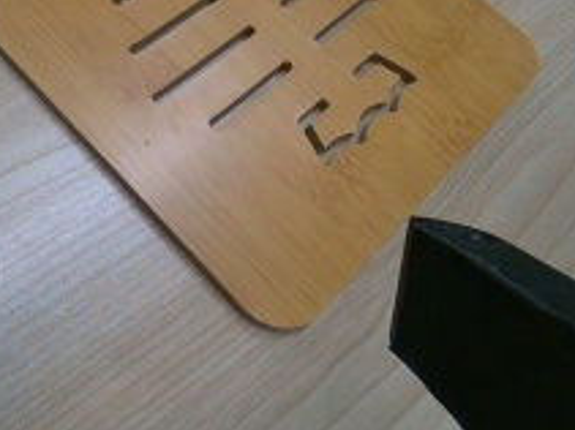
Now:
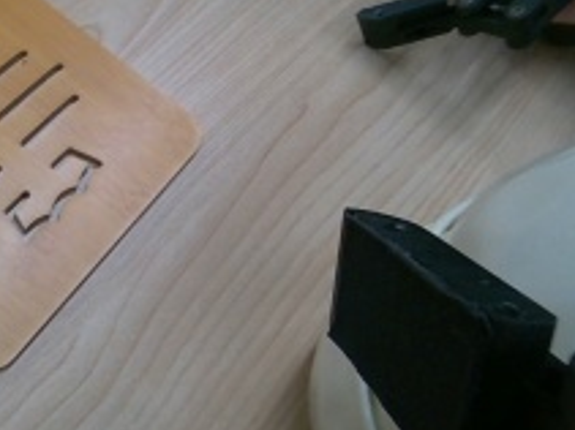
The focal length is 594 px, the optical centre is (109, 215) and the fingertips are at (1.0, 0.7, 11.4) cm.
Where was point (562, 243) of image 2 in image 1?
out of view
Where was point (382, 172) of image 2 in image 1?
out of view
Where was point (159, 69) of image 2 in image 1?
out of view
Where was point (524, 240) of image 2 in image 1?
out of view
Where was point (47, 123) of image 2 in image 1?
[346, 18]
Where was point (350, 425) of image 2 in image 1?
out of view
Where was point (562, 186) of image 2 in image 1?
out of view
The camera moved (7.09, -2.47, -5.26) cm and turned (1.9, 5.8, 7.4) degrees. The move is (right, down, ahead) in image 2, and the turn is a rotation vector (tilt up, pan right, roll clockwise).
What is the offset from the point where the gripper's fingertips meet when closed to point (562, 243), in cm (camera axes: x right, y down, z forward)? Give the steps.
Same point in image 1: out of view, so can't triangulate
Depth by eye ≈ 11.9 cm
Right of the camera = (x - centre x) * depth / focal length = (562 - 109) * 11.9 / 594 = 9.1 cm
Down from the camera = (y - centre y) * depth / focal length = (243 - 215) * 11.9 / 594 = 0.6 cm
From the fingertips = (right, down, depth) - fingertips = (9.1, 0.6, 11.9) - (1.0, 0.7, 11.4) = (8.1, -0.1, 0.5) cm
If I closed now, would that point be between the fingertips? no
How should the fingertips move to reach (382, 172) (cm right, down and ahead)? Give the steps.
Same point in image 1: out of view, so can't triangulate
Depth by eye ≈ 27.2 cm
Right of the camera = (x - centre x) * depth / focal length = (382 - 109) * 27.2 / 594 = 12.5 cm
Down from the camera = (y - centre y) * depth / focal length = (172 - 215) * 27.2 / 594 = -2.0 cm
From the fingertips = (right, down, depth) - fingertips = (12.5, -2.0, 27.2) - (1.0, 0.7, 11.4) = (11.5, -2.7, 15.8) cm
If I closed now, would that point be between the fingertips? no
